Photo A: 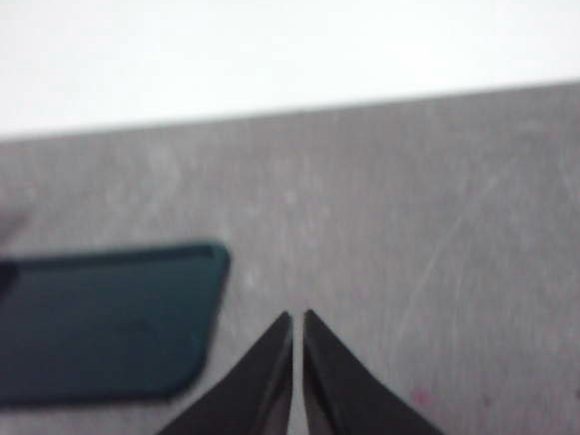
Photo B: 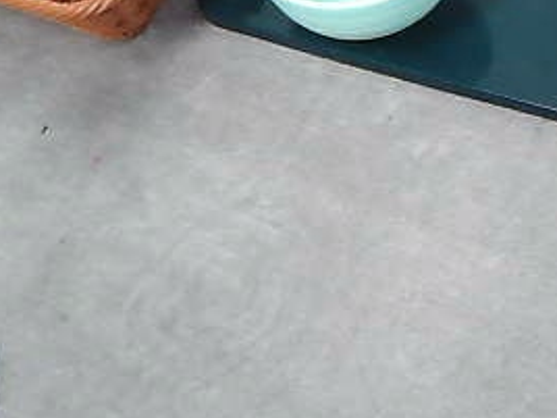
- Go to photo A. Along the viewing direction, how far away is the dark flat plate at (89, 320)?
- 35.7 centimeters
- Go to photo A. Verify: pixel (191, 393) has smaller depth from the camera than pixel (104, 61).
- yes
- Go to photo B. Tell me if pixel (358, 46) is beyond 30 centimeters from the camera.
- yes
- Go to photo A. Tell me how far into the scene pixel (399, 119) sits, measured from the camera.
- 63.9 centimeters
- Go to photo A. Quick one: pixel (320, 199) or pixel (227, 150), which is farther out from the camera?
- pixel (227, 150)
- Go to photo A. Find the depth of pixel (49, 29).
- 67.9 centimeters
